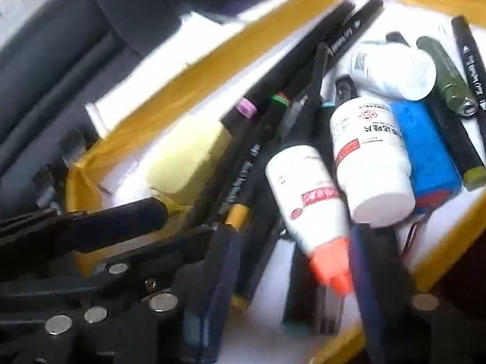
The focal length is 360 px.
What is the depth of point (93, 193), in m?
0.250
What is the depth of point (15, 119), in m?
0.896
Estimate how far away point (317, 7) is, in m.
0.311
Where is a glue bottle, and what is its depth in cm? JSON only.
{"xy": [308, 194], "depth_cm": 15.3}
